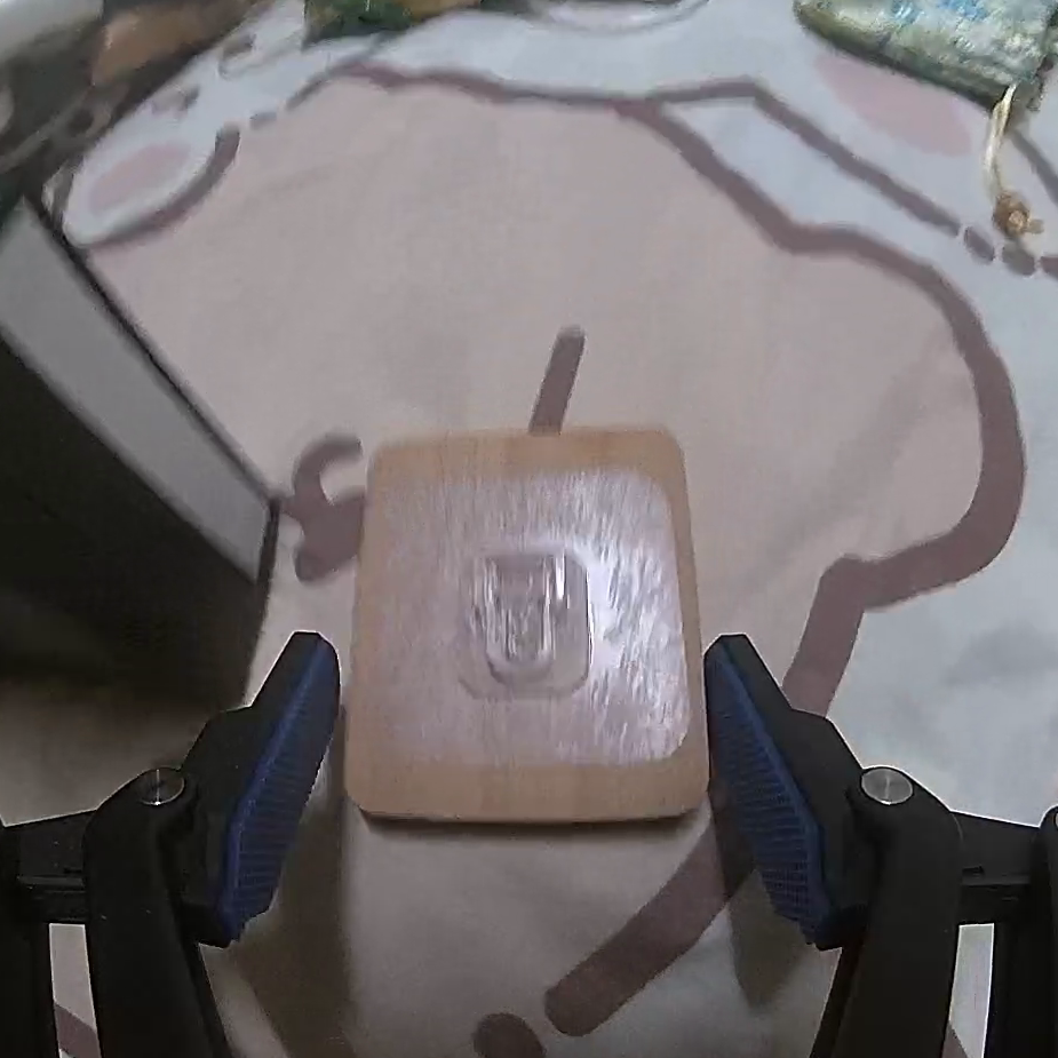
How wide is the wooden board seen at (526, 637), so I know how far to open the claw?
Somewhere near 5.9cm.

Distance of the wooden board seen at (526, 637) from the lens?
11.1cm.

